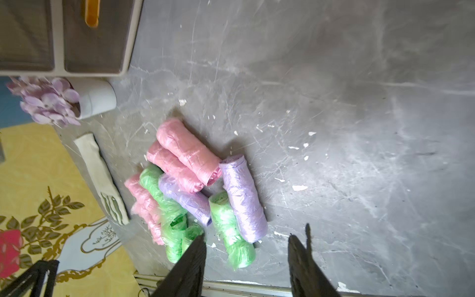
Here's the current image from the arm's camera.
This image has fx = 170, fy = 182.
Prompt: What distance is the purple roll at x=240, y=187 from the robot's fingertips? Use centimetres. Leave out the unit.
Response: 10

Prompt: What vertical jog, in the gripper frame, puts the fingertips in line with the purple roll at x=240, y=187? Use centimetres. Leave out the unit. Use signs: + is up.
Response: -4

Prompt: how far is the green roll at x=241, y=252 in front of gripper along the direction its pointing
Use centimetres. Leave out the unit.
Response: 8

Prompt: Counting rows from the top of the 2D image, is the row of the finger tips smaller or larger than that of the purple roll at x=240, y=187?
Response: larger

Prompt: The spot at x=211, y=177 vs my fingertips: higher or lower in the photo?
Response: higher

